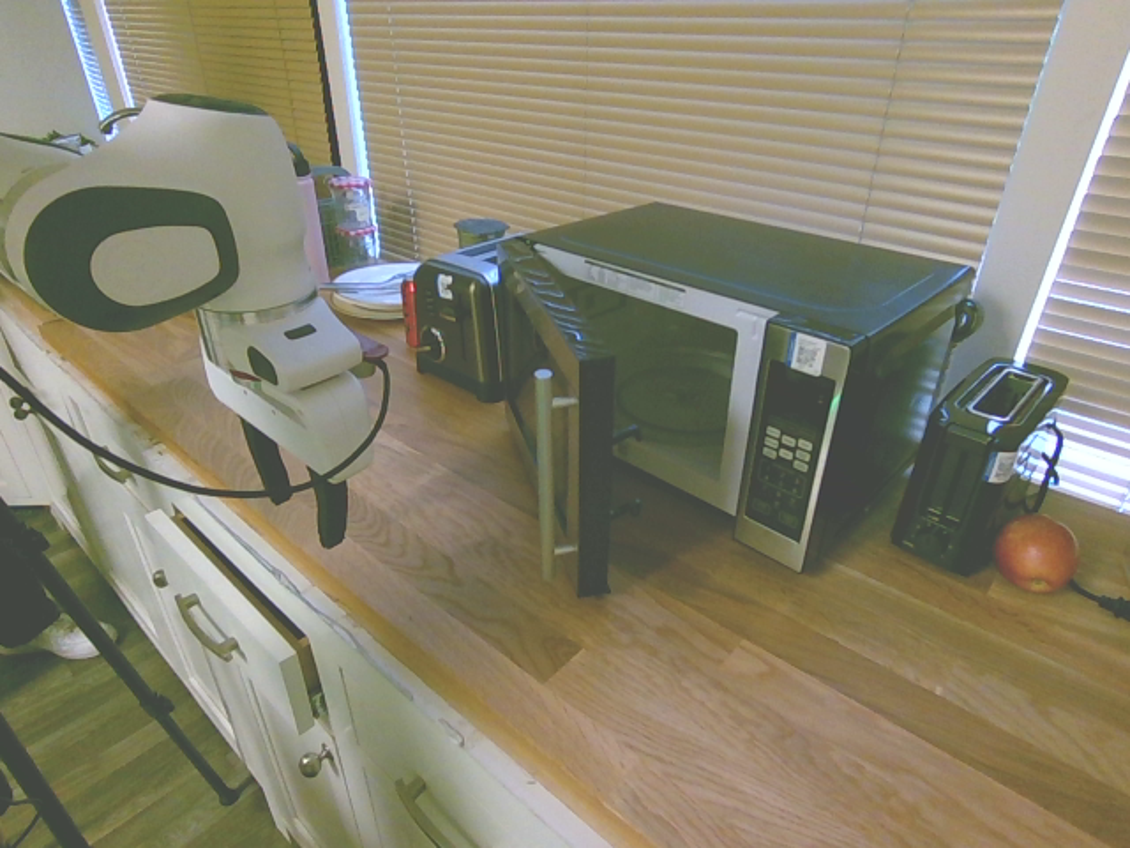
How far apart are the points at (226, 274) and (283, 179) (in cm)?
7.6
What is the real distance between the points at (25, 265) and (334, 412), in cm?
18.9
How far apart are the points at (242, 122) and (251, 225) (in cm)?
6.1
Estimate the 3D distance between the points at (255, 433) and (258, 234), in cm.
20.8
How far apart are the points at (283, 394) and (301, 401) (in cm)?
1.9
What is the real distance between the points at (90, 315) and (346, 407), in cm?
16.0
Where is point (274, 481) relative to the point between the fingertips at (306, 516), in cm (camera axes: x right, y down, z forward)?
-3.2, -3.1, 0.8
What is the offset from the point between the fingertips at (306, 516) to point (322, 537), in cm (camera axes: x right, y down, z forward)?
2.7, 1.3, -3.7
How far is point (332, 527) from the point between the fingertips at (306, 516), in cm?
5.4
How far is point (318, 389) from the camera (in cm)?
48.7
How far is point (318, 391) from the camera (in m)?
0.49
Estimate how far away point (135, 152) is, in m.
0.40
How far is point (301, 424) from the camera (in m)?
0.51
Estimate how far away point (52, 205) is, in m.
0.37
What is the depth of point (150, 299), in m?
0.41
